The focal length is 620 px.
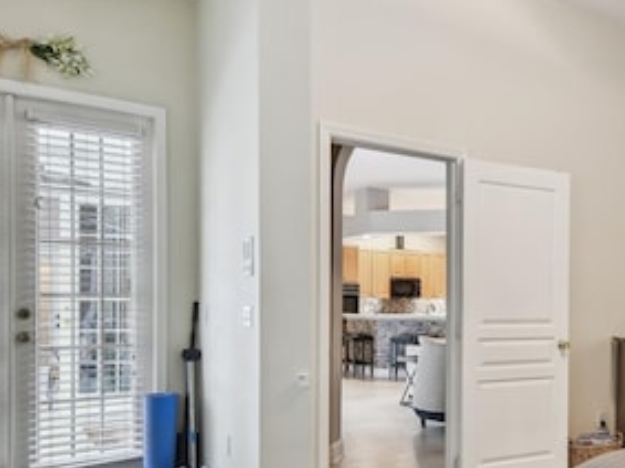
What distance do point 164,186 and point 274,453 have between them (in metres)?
2.02

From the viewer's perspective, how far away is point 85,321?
4.24m

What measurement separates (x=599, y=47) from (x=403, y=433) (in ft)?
12.0

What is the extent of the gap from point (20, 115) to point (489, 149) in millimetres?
2777

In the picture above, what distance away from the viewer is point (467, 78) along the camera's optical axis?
391 cm

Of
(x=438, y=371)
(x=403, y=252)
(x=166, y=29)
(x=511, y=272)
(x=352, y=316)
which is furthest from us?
(x=403, y=252)

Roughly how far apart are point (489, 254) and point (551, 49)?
158 cm

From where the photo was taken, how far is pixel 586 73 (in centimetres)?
437

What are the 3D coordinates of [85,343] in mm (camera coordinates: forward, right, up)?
(4207, -1355, -709)

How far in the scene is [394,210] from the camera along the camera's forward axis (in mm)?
11700

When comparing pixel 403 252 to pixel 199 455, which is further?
pixel 403 252

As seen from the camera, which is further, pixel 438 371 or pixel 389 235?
pixel 389 235

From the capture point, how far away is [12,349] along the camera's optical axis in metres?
4.03

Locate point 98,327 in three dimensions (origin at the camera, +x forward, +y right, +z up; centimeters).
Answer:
(427, -129, -62)

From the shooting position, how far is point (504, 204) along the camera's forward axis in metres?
3.82

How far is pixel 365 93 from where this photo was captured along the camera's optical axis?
3593 millimetres

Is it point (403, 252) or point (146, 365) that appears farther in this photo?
point (403, 252)

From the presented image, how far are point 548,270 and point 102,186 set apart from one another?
2889mm

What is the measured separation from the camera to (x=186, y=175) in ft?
14.9

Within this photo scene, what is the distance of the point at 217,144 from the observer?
4163mm

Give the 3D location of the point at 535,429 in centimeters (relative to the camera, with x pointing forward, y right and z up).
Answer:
(371, 143, -126)

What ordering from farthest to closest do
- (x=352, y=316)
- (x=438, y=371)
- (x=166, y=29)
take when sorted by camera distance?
(x=352, y=316) > (x=438, y=371) > (x=166, y=29)

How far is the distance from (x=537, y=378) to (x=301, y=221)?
5.98 ft
